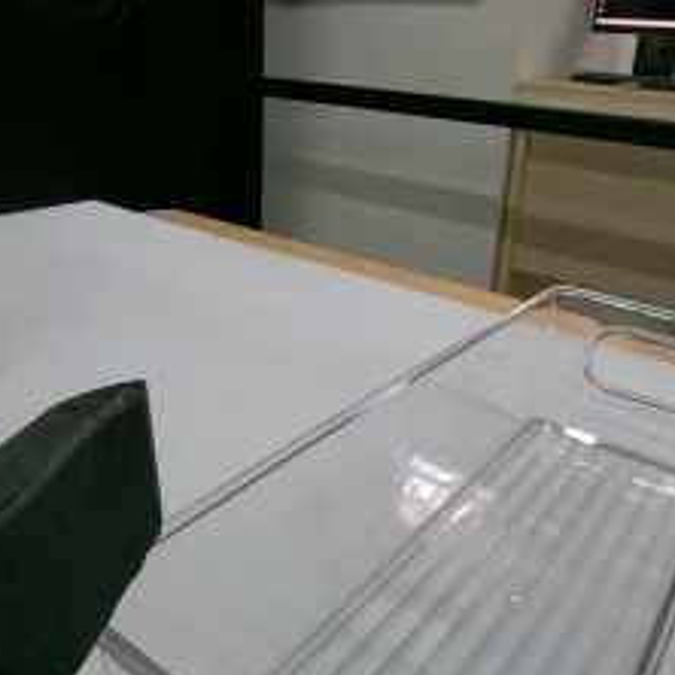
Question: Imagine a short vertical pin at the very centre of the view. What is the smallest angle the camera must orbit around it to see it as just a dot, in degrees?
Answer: 67

